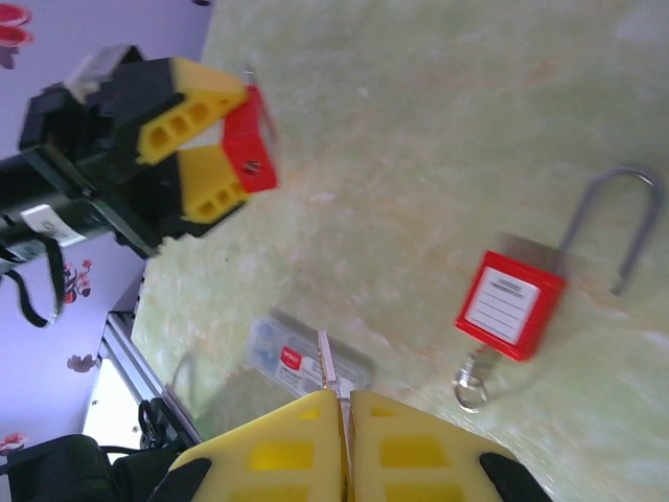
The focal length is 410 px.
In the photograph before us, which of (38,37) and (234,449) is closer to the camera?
(234,449)

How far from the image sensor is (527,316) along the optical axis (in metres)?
0.194

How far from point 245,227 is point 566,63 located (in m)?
0.294

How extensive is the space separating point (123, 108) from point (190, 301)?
304 millimetres

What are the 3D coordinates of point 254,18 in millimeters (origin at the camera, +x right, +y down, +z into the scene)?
(-90, -255, 441)

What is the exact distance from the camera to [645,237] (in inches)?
7.19

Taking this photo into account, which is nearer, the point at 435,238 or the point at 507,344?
the point at 507,344

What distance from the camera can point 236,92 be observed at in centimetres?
21.1

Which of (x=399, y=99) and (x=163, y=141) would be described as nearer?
(x=163, y=141)

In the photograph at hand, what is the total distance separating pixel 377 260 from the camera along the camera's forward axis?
0.285m

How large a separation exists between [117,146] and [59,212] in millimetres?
54

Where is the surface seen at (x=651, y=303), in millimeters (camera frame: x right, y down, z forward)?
(139, 23, 178)

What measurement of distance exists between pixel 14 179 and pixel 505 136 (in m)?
0.263

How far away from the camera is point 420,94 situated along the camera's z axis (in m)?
0.278

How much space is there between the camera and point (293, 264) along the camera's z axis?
347 millimetres

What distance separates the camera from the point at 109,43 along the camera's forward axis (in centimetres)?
53.1

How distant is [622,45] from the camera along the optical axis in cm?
19.8

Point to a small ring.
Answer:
(470, 389)
